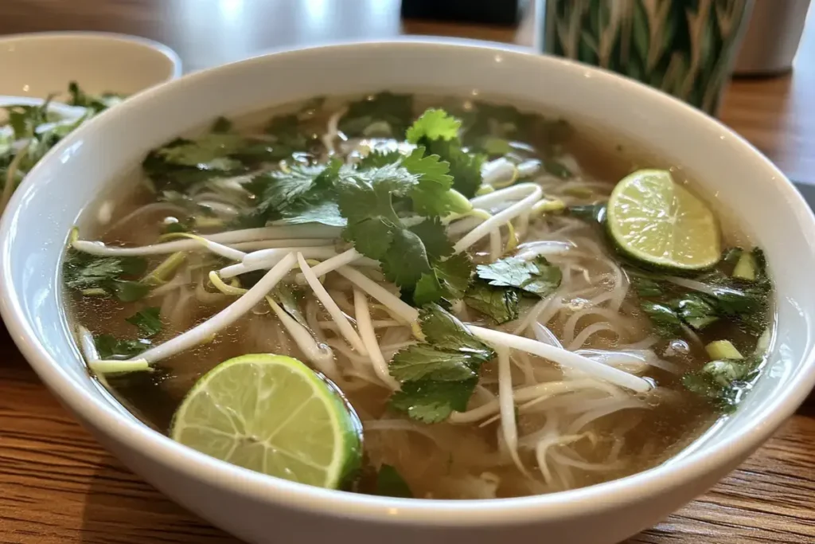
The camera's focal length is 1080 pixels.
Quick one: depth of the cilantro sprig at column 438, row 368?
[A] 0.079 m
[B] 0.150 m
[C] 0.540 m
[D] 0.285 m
D
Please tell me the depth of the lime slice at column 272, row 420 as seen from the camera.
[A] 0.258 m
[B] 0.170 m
A
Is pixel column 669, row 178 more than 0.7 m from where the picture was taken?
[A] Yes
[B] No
B
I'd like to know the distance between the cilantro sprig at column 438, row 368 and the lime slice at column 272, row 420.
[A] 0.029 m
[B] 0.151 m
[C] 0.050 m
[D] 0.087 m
C
